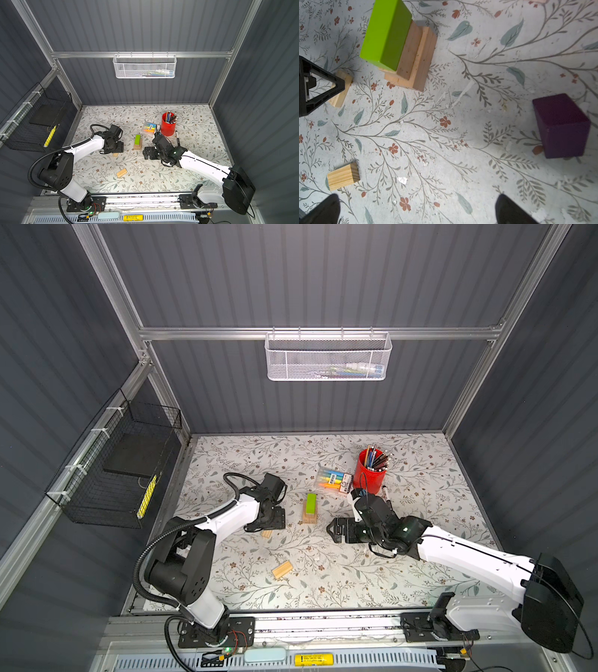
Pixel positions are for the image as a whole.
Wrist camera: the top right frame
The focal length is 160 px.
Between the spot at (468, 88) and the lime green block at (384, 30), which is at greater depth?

The spot at (468, 88)

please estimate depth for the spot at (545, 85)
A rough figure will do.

About 19 cm

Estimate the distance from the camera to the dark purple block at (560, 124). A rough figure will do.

About 15 cm

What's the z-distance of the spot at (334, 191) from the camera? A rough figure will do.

About 25 cm

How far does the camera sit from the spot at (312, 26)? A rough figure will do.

About 31 cm

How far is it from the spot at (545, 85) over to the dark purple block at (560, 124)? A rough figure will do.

About 5 cm

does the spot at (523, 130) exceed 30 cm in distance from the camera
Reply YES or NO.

NO

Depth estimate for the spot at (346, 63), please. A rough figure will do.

About 27 cm

